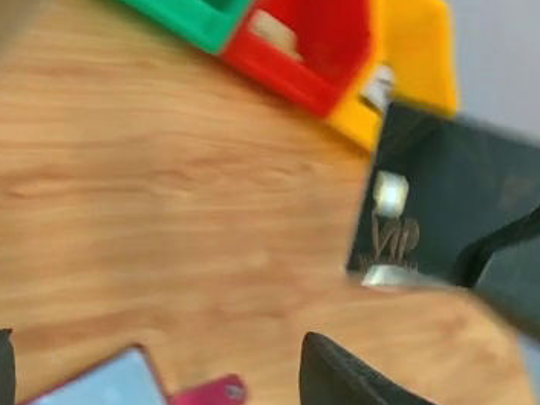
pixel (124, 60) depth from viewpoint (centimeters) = 48
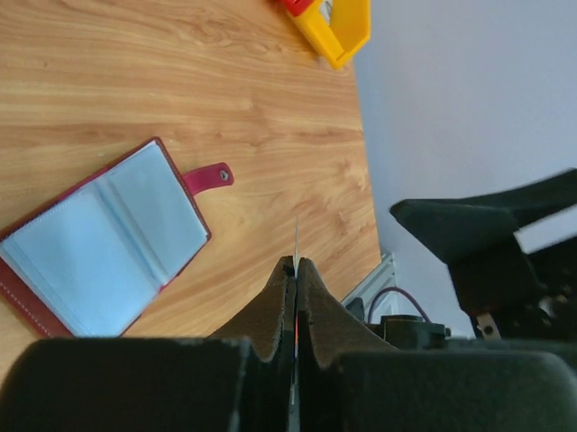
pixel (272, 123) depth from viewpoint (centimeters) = 48
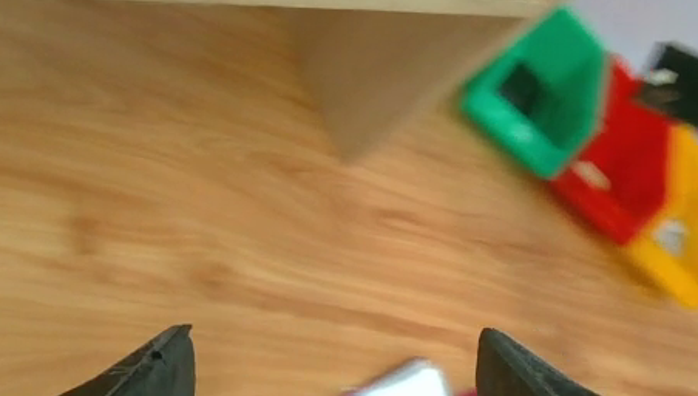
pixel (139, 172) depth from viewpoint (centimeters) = 44
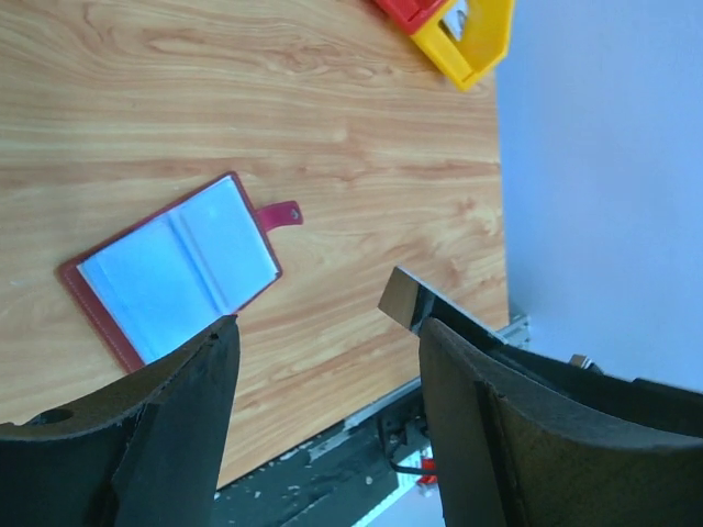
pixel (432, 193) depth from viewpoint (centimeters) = 61
